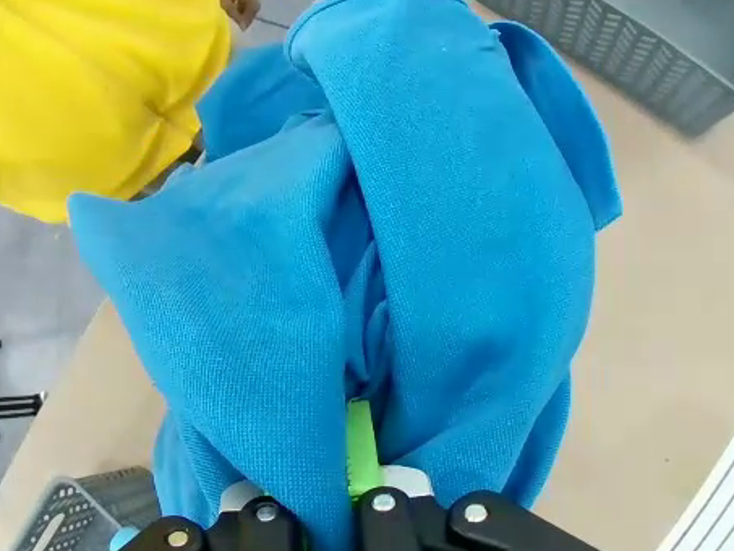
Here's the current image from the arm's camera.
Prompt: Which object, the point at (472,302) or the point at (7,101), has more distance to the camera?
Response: The point at (7,101).

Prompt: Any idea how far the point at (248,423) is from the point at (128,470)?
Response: Roughly 484 mm.

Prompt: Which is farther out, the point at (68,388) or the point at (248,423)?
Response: The point at (68,388).

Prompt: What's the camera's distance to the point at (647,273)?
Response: Roughly 503 mm.

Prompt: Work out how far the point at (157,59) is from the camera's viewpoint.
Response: Roughly 587 mm.

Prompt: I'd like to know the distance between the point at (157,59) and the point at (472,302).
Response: Roughly 576 mm.

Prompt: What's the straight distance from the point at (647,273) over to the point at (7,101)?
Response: Roughly 630 mm.

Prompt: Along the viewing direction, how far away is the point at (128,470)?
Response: Roughly 514 mm.

